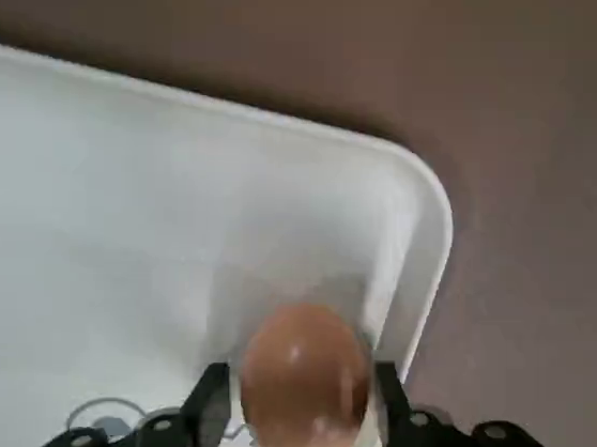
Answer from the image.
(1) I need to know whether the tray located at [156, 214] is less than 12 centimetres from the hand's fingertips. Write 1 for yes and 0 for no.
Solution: 1
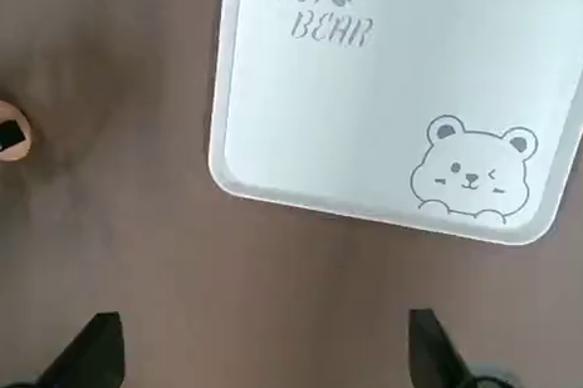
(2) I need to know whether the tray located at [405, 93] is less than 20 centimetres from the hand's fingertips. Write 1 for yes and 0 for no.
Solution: 0
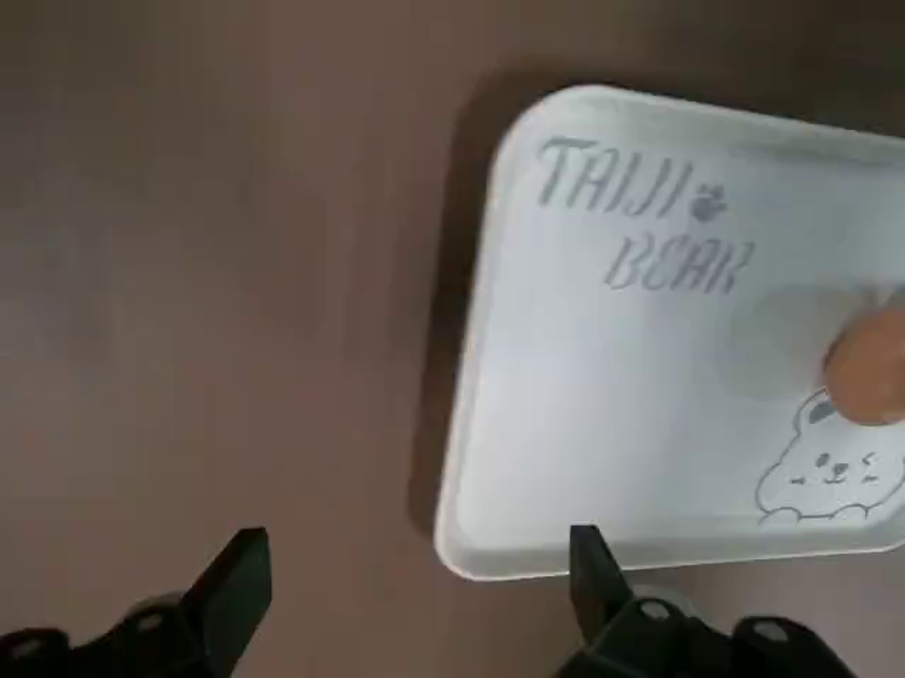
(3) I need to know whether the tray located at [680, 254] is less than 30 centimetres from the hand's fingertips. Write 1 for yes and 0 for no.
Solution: 1
